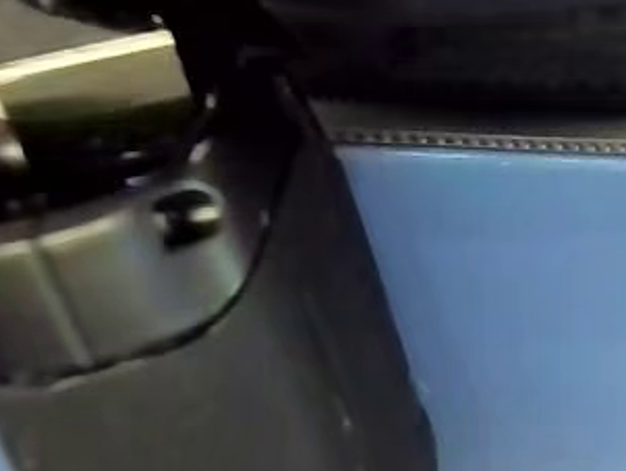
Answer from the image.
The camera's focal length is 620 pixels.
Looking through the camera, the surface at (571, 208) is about seven centimetres away.
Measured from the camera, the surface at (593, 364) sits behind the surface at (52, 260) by three centimetres.
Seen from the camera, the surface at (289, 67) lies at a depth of six centimetres.
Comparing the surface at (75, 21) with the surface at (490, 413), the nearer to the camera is the surface at (75, 21).
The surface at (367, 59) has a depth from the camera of six centimetres.
